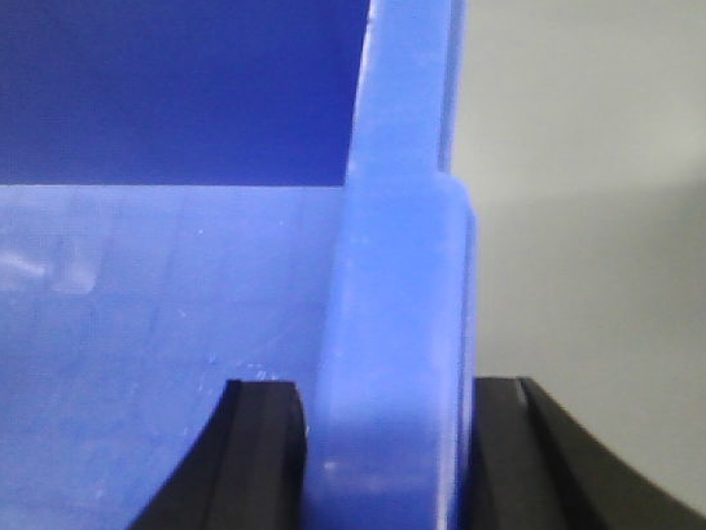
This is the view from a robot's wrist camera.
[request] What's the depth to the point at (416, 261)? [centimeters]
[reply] 11.4 centimeters
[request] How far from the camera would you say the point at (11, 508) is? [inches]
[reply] 11.1 inches
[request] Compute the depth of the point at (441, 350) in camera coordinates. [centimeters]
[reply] 10.5 centimeters
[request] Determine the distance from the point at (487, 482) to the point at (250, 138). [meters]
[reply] 0.194 meters
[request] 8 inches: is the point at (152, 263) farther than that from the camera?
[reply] yes
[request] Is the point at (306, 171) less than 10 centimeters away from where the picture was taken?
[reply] no
